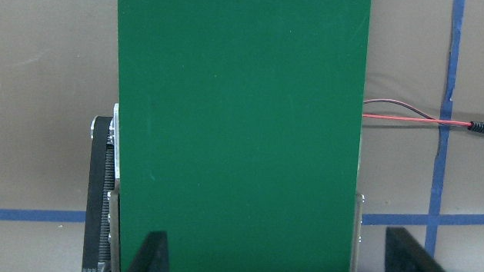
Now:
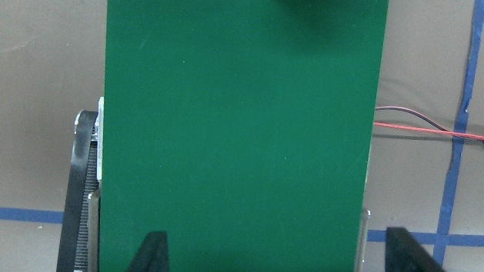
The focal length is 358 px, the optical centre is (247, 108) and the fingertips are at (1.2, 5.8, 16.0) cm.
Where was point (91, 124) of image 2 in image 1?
[105, 128]
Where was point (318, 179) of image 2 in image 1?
[314, 171]
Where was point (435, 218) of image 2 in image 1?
[426, 200]
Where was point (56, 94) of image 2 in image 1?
[70, 102]
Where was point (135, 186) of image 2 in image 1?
[151, 184]
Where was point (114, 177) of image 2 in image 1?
[131, 176]
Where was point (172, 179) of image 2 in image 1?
[184, 176]
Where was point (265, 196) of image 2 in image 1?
[267, 192]
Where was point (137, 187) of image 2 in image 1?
[152, 185]
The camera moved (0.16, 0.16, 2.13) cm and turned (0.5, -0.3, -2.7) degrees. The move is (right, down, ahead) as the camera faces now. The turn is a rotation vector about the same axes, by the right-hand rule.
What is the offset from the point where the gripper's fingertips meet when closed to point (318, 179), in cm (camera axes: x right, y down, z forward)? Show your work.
In image 1: (314, 171)
Lens distortion: small
Corrected for the turn = (314, 171) rotated by (-0.5, 0.3, 2.7) degrees = (313, 177)
Shift in x = 313 − 318 = -5 px, too small to triangulate
Depth by eye ≈ 20.2 cm
Right of the camera = (x − centre x) × depth / focal length = (318 − 247) × 20.2 / 358 = 4.0 cm
Down from the camera = (y − centre y) × depth / focal length = (179 − 108) × 20.2 / 358 = 4.0 cm
Offset = (right, down, depth) − fingertips = (4.0, 4.0, 20.2) − (1.2, 5.8, 16.0) = (2.8, -1.8, 4.2) cm
Between the fingers? no
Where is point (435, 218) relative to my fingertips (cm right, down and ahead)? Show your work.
In image 1: (426, 200)
Lens distortion: small
Corrected for the turn = (426, 200) rotated by (-0.5, 0.3, 2.7) degrees = (424, 212)
Shift in x = 424 − 435 = -11 px
Pixels from centre = 424 − 247 = 177 px
Depth = (focal length × move right − pixels from centre × move ahead) / shift = (358 × 0.16 − 177 × 2.13) / (-11) = (57.28 − 377.01) / (-11) = -319.73 / (-11) = 29.1 cm
Right of the camera = (x − centre x) × depth / focal length = (435 − 247) × 29.1 / 358 = 15.3 cm
Down from the camera = (y − centre y) × depth / focal length = (218 − 108) × 29.1 / 358 = 8.9 cm
Offset = (right, down, depth) − fingertips = (15.3, 8.9, 29.1) − (1.2, 5.8, 16.0) = (14.1, 3.1, 13.1) cm
Between the fingers? no
